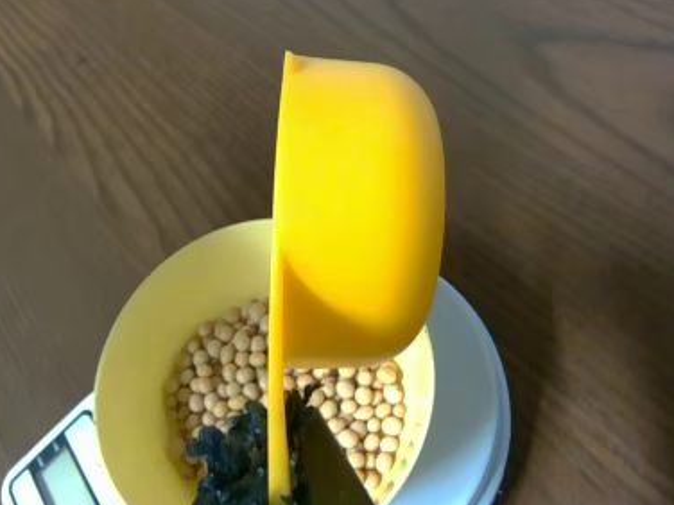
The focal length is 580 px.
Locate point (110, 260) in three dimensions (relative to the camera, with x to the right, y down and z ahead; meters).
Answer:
(-0.136, 0.005, 0.334)

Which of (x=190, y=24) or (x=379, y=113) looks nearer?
(x=379, y=113)

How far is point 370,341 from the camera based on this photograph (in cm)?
10.7

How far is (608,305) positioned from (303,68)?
210mm

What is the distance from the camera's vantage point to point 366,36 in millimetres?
386

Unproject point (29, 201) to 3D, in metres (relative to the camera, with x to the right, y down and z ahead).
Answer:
(-0.209, -0.035, 0.372)

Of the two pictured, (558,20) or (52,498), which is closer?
(52,498)

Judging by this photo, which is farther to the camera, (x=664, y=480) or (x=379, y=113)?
(x=664, y=480)

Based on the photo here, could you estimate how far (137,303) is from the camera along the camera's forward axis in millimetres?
217

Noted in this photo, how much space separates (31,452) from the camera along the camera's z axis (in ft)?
0.86

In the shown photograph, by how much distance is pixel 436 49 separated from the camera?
0.37 metres

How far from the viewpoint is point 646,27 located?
1.129ft

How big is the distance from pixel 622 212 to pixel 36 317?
1.037 ft

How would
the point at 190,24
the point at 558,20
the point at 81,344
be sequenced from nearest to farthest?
the point at 81,344 < the point at 558,20 < the point at 190,24

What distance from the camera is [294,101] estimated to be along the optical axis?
0.342 ft

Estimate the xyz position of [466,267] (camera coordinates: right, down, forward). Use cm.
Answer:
(6.1, 0.7, 29.2)

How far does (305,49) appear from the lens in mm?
391

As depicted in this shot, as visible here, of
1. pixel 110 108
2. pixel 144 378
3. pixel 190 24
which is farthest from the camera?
pixel 190 24

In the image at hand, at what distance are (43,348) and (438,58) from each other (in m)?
0.29

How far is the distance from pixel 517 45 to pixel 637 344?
0.616ft

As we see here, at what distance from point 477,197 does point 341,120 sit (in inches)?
8.56

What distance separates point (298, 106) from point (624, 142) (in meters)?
0.26

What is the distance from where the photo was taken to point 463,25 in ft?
1.22
